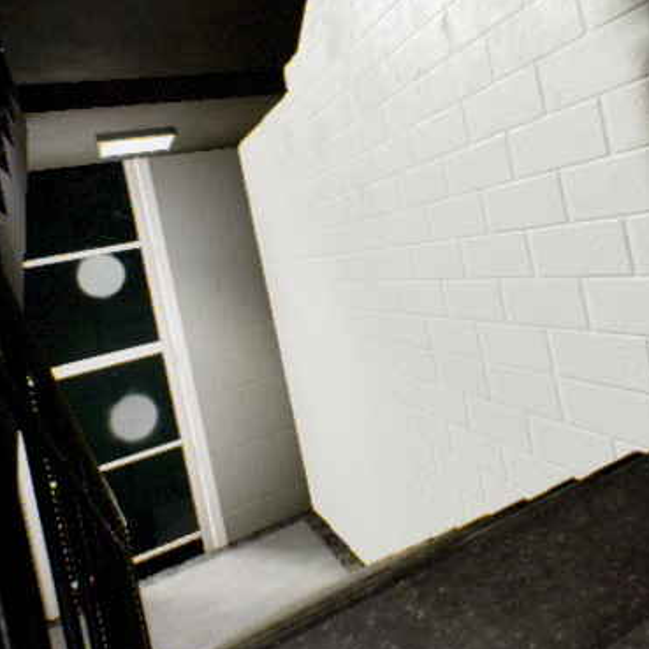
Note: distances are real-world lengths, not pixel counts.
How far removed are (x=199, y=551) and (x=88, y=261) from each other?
2672 mm

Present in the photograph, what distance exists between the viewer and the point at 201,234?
196 inches

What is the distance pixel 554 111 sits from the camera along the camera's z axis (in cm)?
153

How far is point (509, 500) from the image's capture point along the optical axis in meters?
2.36

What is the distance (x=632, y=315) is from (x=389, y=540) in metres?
2.71

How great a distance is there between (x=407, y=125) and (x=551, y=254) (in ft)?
3.07

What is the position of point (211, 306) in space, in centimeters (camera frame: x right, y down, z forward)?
(-96, -19, 506)

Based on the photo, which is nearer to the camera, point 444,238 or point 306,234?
point 444,238

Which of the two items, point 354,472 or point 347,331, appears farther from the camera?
point 354,472

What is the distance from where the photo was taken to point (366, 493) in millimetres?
4000

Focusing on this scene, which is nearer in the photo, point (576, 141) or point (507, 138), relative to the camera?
point (576, 141)

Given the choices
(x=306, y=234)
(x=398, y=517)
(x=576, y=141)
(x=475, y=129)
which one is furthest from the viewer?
(x=306, y=234)

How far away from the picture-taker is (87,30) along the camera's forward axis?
2.69 metres

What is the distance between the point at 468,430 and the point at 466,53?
5.13 feet

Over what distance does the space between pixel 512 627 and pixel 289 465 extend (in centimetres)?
464

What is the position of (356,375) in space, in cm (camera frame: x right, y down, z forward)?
(21, 30, 364)

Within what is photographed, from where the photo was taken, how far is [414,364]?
2.84m

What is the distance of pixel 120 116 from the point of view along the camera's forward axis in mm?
3420

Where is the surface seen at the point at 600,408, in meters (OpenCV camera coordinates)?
(0.86, 0.25, 1.72)

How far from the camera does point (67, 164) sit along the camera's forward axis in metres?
4.48

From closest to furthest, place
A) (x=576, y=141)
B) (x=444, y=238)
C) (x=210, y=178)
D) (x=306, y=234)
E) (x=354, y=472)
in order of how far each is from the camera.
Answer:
(x=576, y=141) < (x=444, y=238) < (x=306, y=234) < (x=354, y=472) < (x=210, y=178)

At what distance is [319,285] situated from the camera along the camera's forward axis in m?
3.88

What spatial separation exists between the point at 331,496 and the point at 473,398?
2.72 metres
